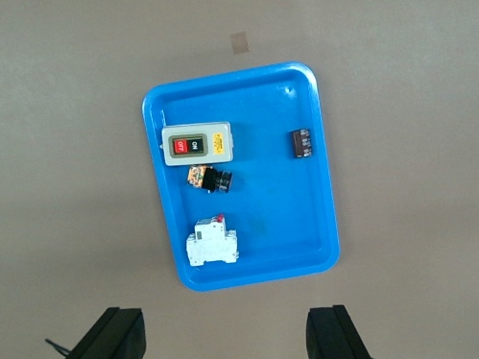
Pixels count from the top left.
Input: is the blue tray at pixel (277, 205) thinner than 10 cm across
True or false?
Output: False.
